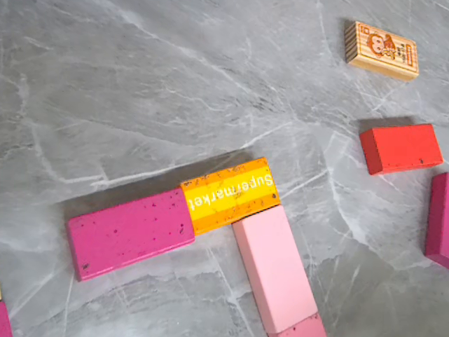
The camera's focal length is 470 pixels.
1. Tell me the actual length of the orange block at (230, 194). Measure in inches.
2.1 in.
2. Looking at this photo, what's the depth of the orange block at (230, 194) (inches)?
10.6 in.
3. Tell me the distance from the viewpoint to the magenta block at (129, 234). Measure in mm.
237 mm.
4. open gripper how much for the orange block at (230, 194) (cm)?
2.8 cm.
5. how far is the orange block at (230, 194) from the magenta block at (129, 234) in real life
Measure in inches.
2.4 in.
